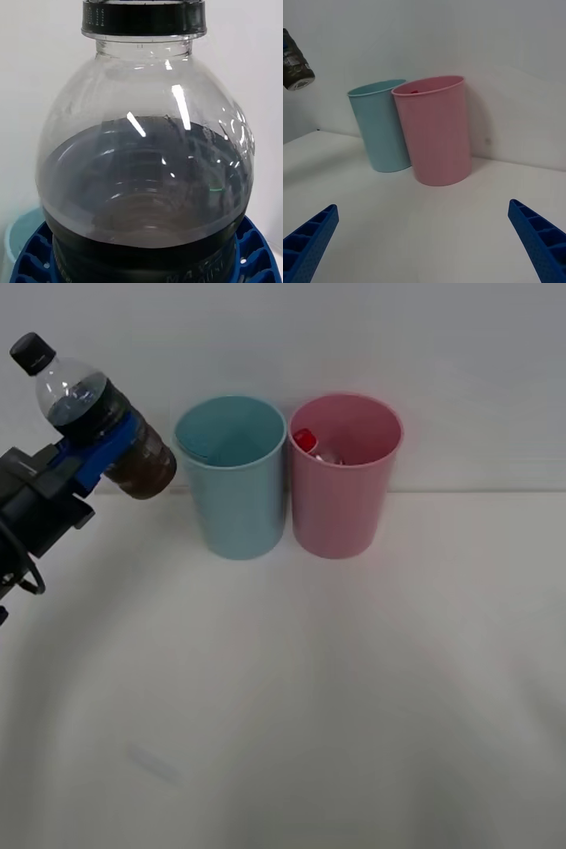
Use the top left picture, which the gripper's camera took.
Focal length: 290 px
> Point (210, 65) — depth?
47.6 cm
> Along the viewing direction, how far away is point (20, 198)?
35.2 cm
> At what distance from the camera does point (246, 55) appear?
52.6 cm
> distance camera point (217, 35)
45.9 cm
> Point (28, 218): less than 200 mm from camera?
no
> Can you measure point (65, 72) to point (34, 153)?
9.9 cm
